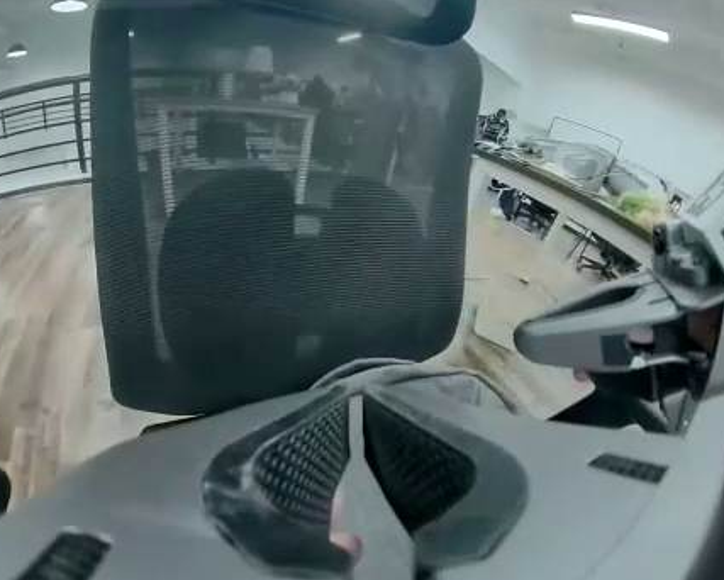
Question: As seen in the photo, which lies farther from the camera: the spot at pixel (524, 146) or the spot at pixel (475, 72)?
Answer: The spot at pixel (524, 146).

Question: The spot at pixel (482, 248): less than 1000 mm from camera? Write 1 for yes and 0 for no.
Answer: 0

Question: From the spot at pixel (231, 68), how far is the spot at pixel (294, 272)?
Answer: Approx. 223 mm.

